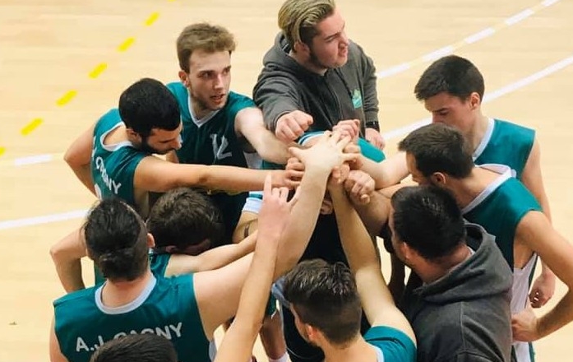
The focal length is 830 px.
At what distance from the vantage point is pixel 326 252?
3443 millimetres

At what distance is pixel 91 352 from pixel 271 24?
20.6 ft

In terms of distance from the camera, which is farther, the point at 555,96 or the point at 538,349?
the point at 555,96

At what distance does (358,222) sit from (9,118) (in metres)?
5.12

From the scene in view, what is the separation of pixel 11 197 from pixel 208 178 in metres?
3.47

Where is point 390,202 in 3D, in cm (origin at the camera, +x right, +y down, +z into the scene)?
(38, 8, 301)

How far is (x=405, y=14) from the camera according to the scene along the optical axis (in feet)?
28.9

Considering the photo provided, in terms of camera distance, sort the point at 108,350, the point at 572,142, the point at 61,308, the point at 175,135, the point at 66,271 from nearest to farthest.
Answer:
the point at 108,350 < the point at 61,308 < the point at 175,135 < the point at 66,271 < the point at 572,142

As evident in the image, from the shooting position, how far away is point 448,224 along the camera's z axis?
260 centimetres

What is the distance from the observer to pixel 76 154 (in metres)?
3.99

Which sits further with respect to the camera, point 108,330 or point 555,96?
point 555,96

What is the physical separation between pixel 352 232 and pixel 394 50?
5.41 metres

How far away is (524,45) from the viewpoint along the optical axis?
800 centimetres

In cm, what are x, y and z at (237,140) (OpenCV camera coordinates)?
(-22, -18, 374)

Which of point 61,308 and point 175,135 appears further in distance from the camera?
point 175,135

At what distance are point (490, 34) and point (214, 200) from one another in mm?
5504

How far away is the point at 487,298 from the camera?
2.59 meters

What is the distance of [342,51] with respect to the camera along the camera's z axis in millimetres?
3528

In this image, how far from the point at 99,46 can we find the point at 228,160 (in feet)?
16.6

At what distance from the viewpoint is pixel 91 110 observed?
733 centimetres

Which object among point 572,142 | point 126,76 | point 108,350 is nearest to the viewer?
point 108,350

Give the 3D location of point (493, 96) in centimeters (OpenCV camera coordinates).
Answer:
(181, -74, 723)

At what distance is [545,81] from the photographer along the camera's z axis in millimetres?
7442
